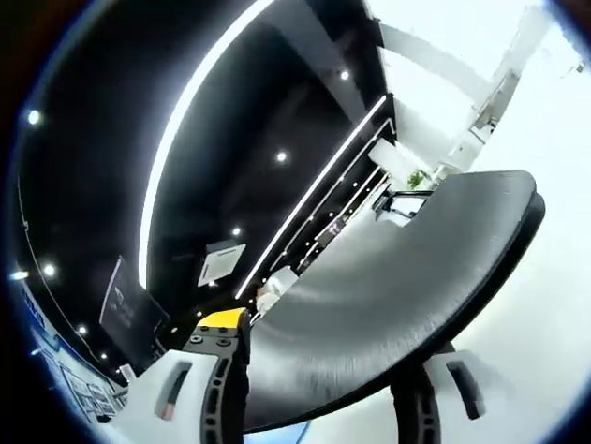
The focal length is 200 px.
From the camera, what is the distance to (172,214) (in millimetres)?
2410

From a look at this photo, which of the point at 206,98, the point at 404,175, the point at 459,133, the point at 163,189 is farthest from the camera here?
the point at 404,175

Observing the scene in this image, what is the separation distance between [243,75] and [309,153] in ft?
7.009

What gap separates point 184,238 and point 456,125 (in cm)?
527.4

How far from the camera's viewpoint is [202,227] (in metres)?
3.034

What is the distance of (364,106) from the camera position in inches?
145.57

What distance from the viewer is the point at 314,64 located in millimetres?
2178

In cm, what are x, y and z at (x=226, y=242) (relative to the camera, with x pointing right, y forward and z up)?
(-133.6, 364.8, -38.0)

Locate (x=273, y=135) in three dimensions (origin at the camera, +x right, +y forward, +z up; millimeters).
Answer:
(-362, 2801, 1307)

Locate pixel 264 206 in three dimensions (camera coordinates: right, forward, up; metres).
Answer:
(-0.609, 3.881, 0.303)

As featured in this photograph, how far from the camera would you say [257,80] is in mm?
1921

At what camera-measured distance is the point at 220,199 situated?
2946mm

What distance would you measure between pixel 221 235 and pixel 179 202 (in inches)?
49.21

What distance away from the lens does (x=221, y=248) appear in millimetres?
3416

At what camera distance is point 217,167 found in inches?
99.16

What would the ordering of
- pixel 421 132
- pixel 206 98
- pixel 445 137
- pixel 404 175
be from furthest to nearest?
pixel 404 175, pixel 421 132, pixel 445 137, pixel 206 98

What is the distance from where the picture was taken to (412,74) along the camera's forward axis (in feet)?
7.368

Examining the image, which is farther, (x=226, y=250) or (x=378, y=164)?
(x=378, y=164)

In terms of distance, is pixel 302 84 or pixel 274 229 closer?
pixel 302 84

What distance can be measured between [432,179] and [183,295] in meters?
5.421

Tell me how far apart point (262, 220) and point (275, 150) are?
1620mm

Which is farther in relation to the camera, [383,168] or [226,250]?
[383,168]

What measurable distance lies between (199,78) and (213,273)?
3.377 m
